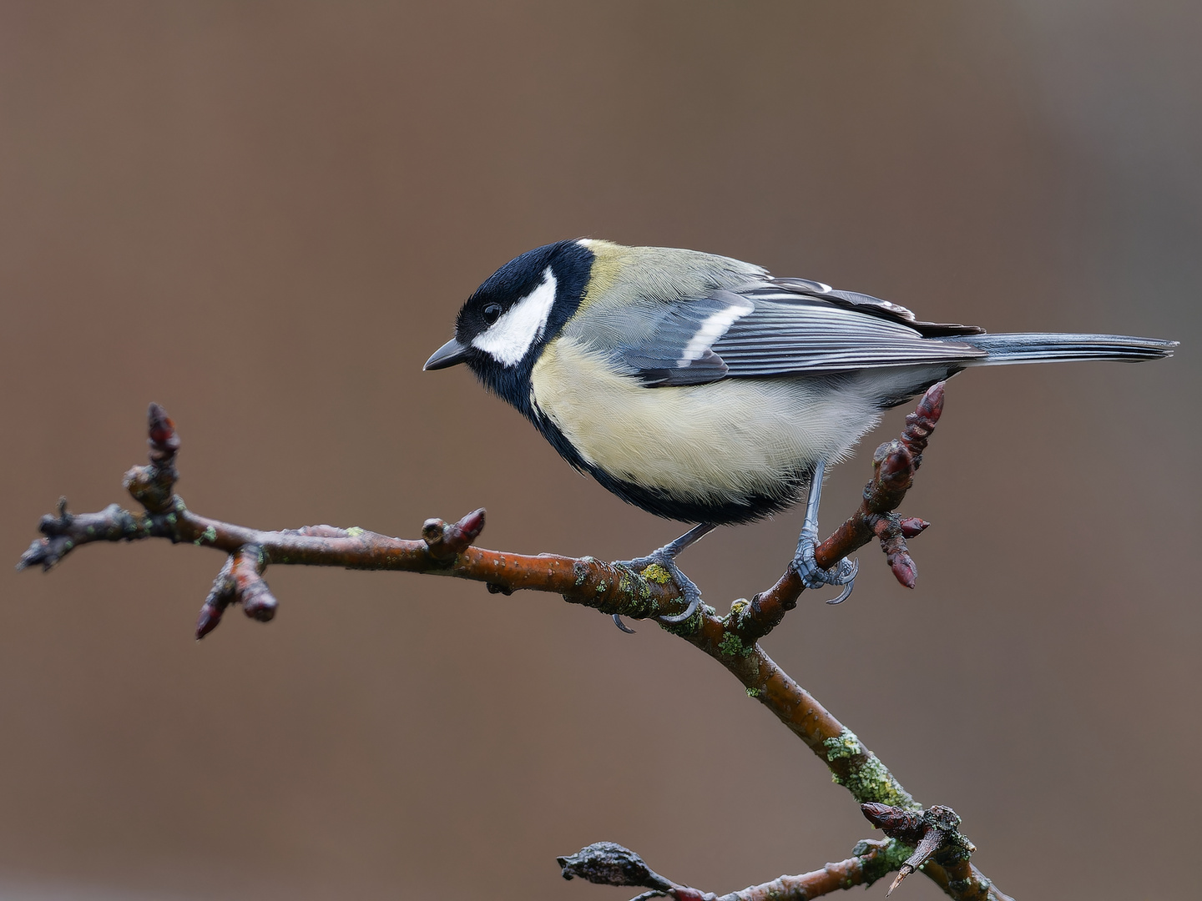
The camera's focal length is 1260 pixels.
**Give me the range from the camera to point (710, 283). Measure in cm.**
Depth: 25.1 cm.

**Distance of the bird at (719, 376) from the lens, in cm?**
It's about 23.0 cm away.

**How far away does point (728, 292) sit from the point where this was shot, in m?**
Maybe 0.249 m.

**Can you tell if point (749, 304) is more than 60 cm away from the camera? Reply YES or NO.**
NO

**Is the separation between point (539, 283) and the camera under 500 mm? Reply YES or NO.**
YES

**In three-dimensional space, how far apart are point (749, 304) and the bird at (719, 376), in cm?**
2.3 cm

